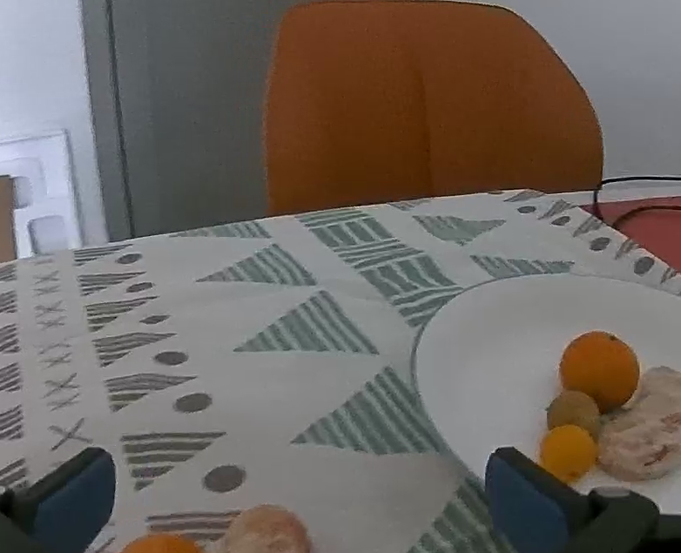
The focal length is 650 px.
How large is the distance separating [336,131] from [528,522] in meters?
0.653

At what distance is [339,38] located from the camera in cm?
74.9

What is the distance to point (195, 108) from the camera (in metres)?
1.625

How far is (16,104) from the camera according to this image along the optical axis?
4.725 ft

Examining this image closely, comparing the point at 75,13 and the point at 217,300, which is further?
the point at 75,13

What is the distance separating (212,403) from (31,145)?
1425mm

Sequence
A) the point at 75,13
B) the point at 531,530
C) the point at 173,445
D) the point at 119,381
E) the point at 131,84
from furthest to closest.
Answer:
the point at 131,84 → the point at 75,13 → the point at 119,381 → the point at 173,445 → the point at 531,530

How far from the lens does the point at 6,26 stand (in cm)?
134.9

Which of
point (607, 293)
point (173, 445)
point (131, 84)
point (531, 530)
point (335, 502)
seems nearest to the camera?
point (531, 530)

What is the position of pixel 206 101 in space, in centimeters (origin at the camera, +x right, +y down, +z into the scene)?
(-34.5, -45.9, 162.7)

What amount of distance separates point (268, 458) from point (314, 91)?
0.523 metres

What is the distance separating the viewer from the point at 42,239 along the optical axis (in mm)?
1581

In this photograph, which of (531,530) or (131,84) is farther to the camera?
(131,84)

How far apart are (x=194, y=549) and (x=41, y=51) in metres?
1.529

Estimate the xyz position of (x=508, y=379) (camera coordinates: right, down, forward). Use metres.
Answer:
(0.086, 0.052, 0.321)

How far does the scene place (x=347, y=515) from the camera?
0.257 metres

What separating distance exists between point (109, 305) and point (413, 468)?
0.228 metres

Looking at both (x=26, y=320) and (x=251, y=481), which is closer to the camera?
(x=251, y=481)

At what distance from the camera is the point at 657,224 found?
1.849ft

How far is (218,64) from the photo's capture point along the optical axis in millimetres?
1596

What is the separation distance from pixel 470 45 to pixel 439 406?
2.221 feet

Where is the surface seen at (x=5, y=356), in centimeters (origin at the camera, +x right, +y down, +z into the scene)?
(-19.9, 4.7, 34.7)

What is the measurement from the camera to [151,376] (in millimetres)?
329
